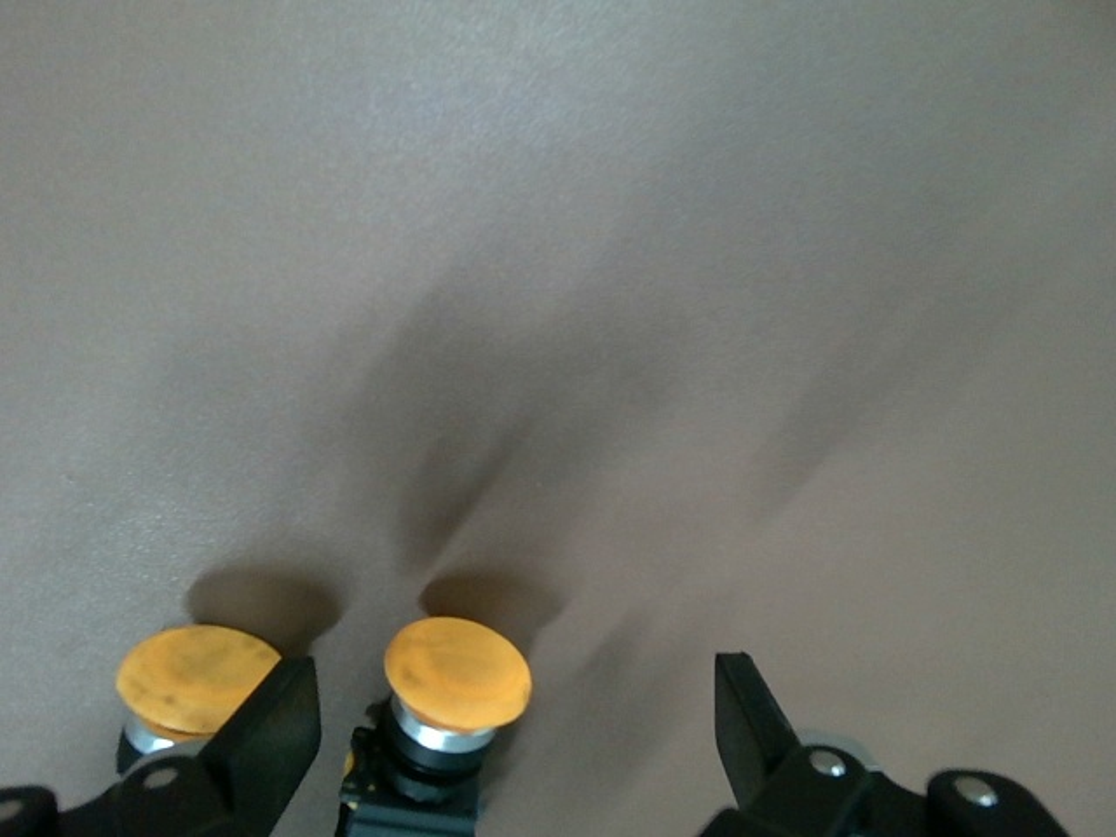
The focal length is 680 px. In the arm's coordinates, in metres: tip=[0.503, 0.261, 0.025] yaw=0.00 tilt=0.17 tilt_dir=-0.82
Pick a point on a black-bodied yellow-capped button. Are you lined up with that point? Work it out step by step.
Black-bodied yellow-capped button: at (455, 672)
Going straight down, the gripper lands at: (514, 638)
Gap right in the image: about -0.015 m
Gap up in the image: about -0.002 m
Image right, in the arm's axes = (cos(yaw), sin(yaw)) = (cos(0.00), sin(0.00)) = (1.000, 0.000)
Image up, in the arm's axes = (-sin(yaw), cos(yaw)) = (0.000, 1.000)
Move = gap right * image right + gap up * image up = -0.015 * (1.000, 0.000) + (-0.002) * (0.000, 1.000) = (-0.015, -0.002) m
Target = tip + move = (0.503, 0.261) + (-0.015, -0.002) = (0.488, 0.259) m
Distance to move = sqrt((-0.015)^2 + (-0.002)^2) = 0.015 m
Lined up (within 0.02 m)? 0.015 < 0.02, so yes
